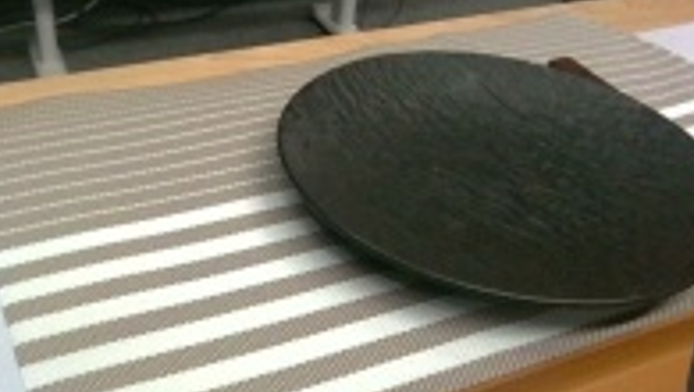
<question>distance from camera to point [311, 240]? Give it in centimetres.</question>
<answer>34.4 centimetres.</answer>
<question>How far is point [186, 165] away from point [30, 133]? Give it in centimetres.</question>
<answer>8.8 centimetres.</answer>
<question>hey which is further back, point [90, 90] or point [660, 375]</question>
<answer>Point [90, 90].</answer>
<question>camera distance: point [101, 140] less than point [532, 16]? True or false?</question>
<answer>True.</answer>
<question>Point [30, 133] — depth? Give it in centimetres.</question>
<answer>38.7 centimetres.</answer>
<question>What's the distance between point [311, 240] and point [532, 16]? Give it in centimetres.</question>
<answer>34.1 centimetres.</answer>
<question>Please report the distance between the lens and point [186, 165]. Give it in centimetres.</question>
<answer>37.9 centimetres.</answer>
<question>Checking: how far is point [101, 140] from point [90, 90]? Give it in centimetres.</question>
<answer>7.8 centimetres.</answer>
